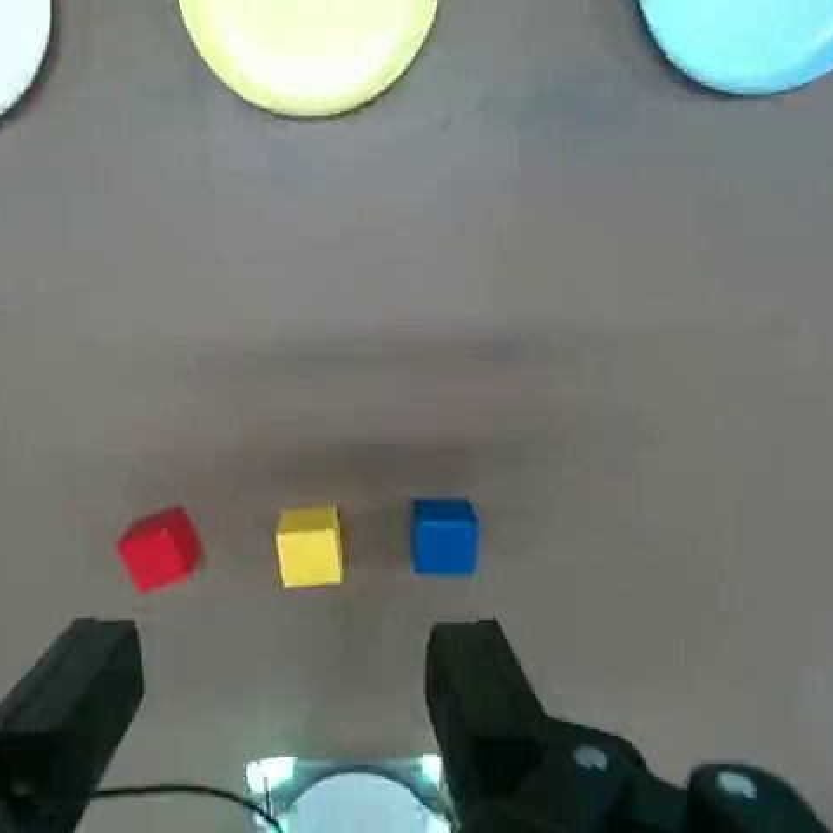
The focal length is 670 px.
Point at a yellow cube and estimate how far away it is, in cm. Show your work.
Pixel: (308, 545)
Opposite edges: (306, 508), (314, 587)
Span in the image = √((314 − 306)² + (587 − 508)²) = 79 px
Physical span ≈ 6.7 cm
Depth = focal length × physical span ÷ span in the image = 670 × 6.7 ÷ 79 = 56.8 cm
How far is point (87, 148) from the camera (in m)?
0.51
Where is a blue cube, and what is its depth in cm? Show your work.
Pixel: (443, 535)
Opposite edges: (444, 498), (444, 575)
Span in the image = 575 − 498 = 77 px
Physical span ≈ 6.5 cm
Depth = focal length × physical span ÷ span in the image = 670 × 6.5 ÷ 77 = 56.6 cm
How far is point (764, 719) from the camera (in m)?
0.65
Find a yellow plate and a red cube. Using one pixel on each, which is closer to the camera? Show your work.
Yellow plate: pixel (304, 51), depth ≈ 48.1 cm
Red cube: pixel (160, 549), depth ≈ 55.2 cm
Depths: 48.1 < 55.2
Closer: yellow plate
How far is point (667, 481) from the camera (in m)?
0.57
